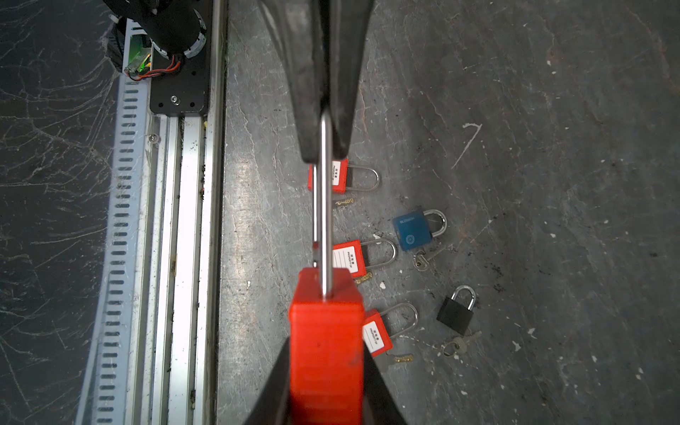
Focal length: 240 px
(1) As pictured, is the black padlock at (454,315) to the right or the left of the gripper fingers?
Solution: right
(2) To line up with the silver key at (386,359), should the gripper head left or head right?
Solution: right
(3) With respect to the silver key at (386,359), what is the relative position of the blue padlock at (412,229) along the camera's left/right, up/down and forward/back axes? [mm] Positive means left and up and forward.
Solution: [-31, +141, +3]
(4) If the camera-carrying gripper advances 200 millimeters, do the fingertips travel past the point even with the black padlock at (454,315)? Return a boolean.
Solution: true
(5) Given the blue padlock at (412,229), is the black padlock at (454,315) down or up from it in the picture?
Solution: down
